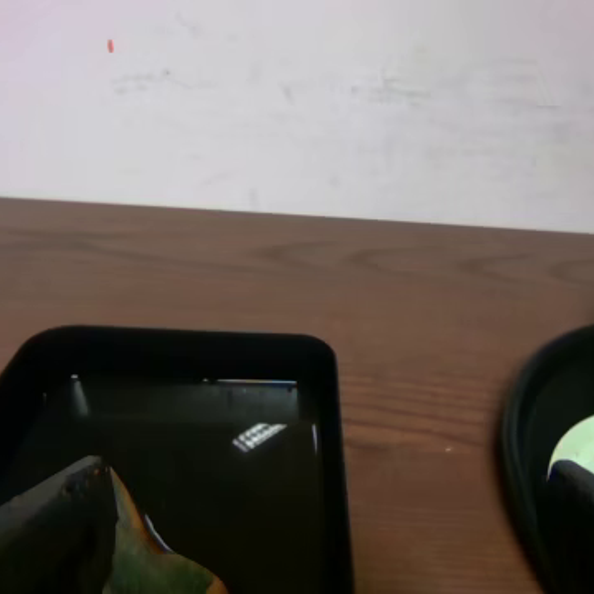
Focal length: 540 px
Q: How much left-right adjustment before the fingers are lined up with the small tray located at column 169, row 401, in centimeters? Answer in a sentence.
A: Lining my fingers up with the small tray located at column 169, row 401 takes a sideways move of 10.0 cm left.
